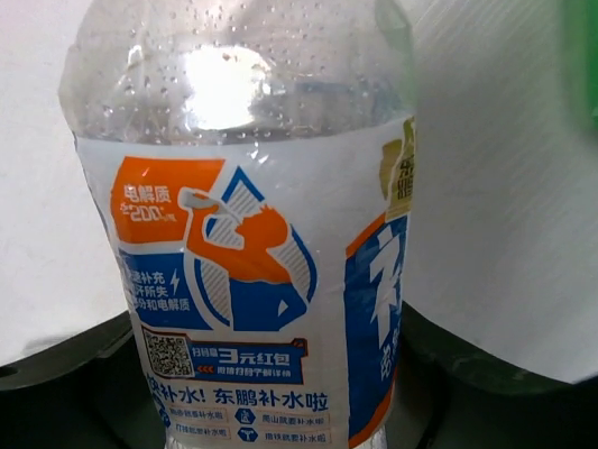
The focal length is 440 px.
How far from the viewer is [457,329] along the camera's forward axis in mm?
173

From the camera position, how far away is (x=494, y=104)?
0.136 meters

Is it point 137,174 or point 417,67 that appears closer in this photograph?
point 137,174

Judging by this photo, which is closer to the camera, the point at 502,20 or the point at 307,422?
the point at 307,422

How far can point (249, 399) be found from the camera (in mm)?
84

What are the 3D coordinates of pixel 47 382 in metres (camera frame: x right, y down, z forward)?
(-0.040, 0.025, 0.067)

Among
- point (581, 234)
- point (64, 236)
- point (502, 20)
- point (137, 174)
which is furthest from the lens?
point (64, 236)

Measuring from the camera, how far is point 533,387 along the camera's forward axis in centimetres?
6.2

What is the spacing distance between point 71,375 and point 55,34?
0.120 metres

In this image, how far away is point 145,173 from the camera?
0.230 feet

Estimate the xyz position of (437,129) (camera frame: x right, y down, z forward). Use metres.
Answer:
(0.044, -0.030, 0.142)

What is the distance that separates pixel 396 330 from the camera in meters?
0.090

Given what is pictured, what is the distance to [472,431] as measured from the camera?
6.1cm

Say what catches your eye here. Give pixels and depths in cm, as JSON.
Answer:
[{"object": "labelled bottle", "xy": [246, 309], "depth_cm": 7.7}]

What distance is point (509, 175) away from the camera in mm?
145

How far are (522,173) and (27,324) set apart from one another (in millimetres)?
220

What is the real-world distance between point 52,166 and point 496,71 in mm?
157

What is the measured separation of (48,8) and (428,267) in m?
0.155
